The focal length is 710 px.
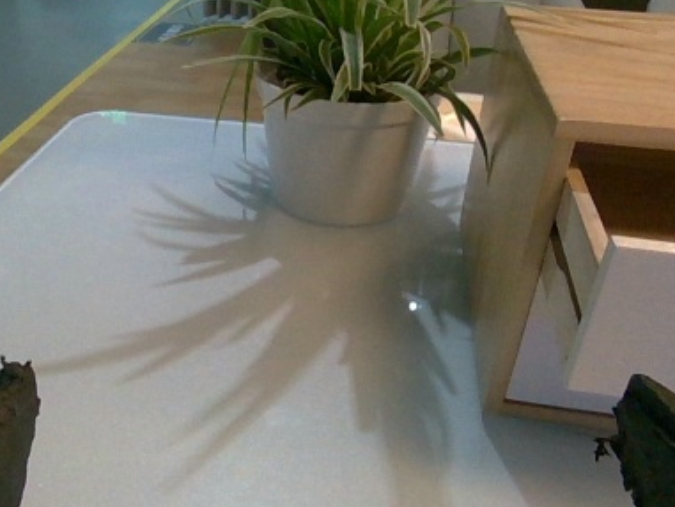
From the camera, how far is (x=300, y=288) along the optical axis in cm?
60.0

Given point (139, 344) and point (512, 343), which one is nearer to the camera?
point (512, 343)

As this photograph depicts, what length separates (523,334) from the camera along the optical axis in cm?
44.0

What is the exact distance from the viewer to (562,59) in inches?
18.66

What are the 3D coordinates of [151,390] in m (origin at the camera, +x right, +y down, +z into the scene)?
(-0.129, 0.095, 0.479)

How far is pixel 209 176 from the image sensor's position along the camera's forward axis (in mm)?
767

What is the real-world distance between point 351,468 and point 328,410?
51 mm

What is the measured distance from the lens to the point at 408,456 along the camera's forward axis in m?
0.447

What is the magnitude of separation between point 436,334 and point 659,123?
236 mm

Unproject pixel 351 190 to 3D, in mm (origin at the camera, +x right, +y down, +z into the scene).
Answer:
(12, -58, 657)

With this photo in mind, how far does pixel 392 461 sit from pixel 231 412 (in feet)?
0.358

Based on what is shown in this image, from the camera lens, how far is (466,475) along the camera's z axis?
0.439 m

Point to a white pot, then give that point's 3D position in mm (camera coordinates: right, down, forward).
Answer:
(344, 155), at (5, -87, 632)

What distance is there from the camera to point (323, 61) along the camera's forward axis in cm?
59.3

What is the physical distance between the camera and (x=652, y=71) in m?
0.462

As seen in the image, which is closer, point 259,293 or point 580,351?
point 580,351

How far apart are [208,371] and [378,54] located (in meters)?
0.295

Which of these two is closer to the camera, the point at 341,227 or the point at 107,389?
the point at 107,389
